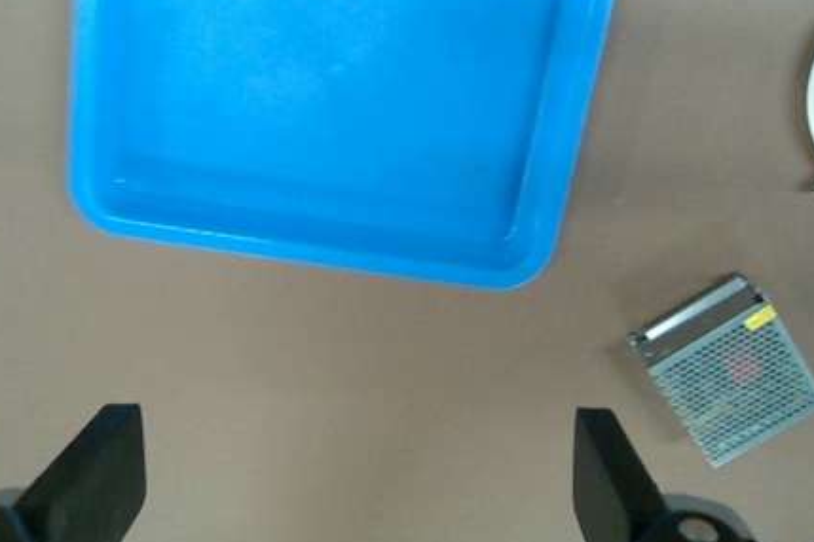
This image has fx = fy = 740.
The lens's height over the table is 49.9 cm.
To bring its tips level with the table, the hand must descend 35.9 cm.
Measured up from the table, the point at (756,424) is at 3.1 cm.
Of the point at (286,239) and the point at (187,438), the point at (286,239) is higher.
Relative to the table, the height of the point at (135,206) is 1.5 cm.
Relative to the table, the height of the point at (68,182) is 2.2 cm.
